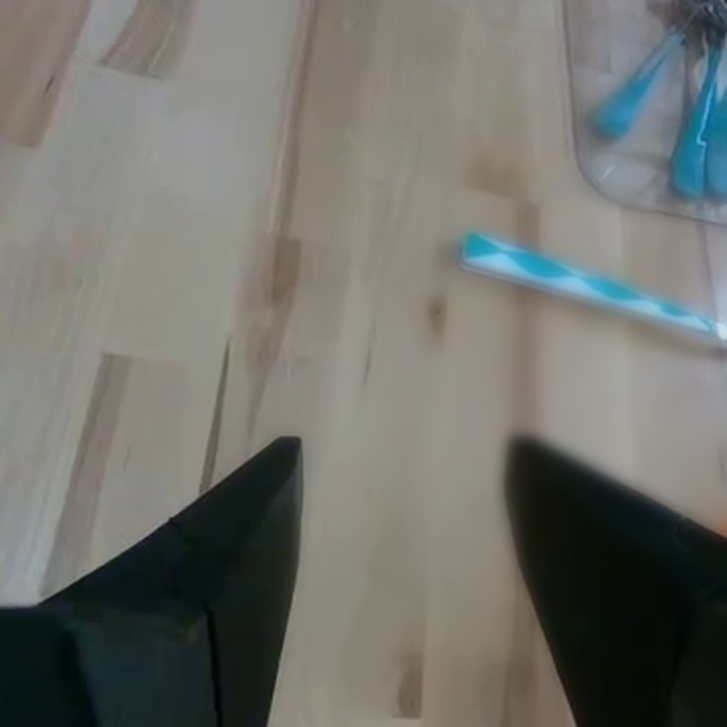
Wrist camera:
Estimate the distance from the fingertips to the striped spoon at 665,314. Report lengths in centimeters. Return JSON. {"result_cm": 22.8}
